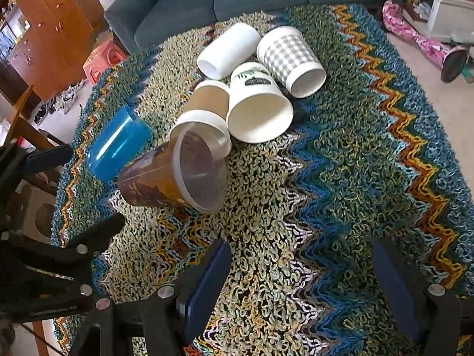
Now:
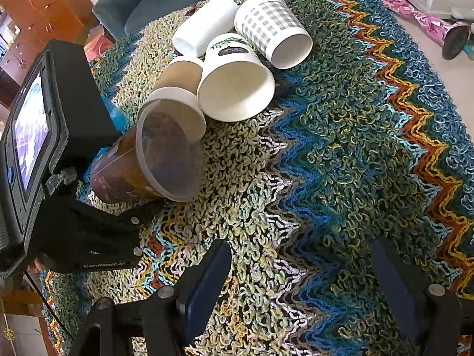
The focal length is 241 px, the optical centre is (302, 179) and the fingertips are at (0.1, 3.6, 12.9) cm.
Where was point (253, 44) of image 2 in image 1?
[273, 73]
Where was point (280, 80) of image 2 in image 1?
[296, 108]
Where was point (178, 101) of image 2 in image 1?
[207, 124]
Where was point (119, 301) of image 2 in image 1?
[139, 298]
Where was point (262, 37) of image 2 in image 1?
[283, 69]
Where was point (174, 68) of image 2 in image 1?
[202, 92]
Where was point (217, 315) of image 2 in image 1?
[238, 309]
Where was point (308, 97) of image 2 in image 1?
[321, 124]
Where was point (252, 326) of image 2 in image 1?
[270, 318]
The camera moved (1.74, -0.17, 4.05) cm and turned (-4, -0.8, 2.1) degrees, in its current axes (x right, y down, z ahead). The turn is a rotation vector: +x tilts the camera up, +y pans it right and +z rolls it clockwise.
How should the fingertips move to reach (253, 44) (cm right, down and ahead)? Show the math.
Match in image 1: (273, 73)
Lens distortion: too large to triangulate
Depth by eye ~ 23.6 cm
Right of the camera ~ -5.5 cm
Down from the camera ~ -15.1 cm
From the fingertips = (right, down, depth) - fingertips = (-5.5, -15.1, 23.6) - (0.1, 3.6, 12.9) = (-5.6, -18.7, 10.7) cm
If I closed now, would that point be between the fingertips? no
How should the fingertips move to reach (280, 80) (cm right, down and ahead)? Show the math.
Match in image 1: (296, 108)
Lens distortion: too large to triangulate
Depth by eye ~ 24.9 cm
Right of the camera ~ -2.4 cm
Down from the camera ~ -10.8 cm
From the fingertips = (right, down, depth) - fingertips = (-2.4, -10.8, 24.9) - (0.1, 3.6, 12.9) = (-2.5, -14.4, 12.0) cm
If I closed now, would that point be between the fingertips? no
